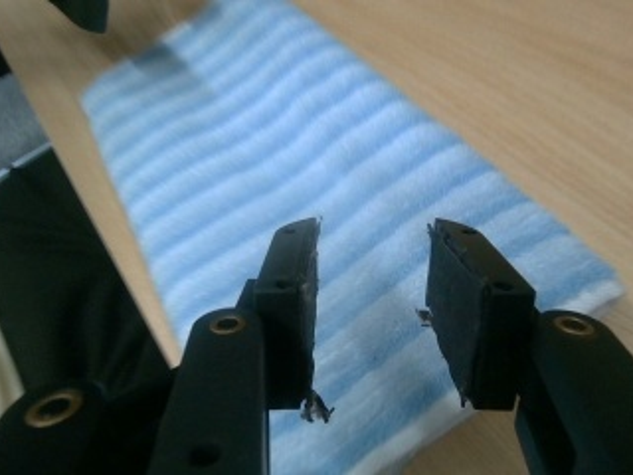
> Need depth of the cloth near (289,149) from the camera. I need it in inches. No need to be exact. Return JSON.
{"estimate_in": 9}
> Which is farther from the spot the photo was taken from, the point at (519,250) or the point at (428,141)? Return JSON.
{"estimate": "point at (428,141)"}
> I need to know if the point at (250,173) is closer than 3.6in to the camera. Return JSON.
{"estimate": false}
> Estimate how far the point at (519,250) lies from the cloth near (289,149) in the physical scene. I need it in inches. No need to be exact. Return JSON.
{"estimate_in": 5}
